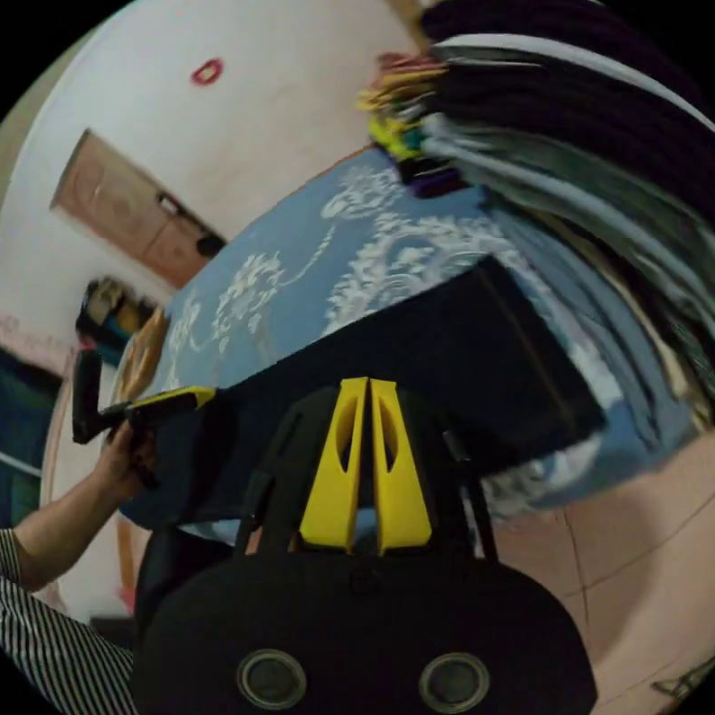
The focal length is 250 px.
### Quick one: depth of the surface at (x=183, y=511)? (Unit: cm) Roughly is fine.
35

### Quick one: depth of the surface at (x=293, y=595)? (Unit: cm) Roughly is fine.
4

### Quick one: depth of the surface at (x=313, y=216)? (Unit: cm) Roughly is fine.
59

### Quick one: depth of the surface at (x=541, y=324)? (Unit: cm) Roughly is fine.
22

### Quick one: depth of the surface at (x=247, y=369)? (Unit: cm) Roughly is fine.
43

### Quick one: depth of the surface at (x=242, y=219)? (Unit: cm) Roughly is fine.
210

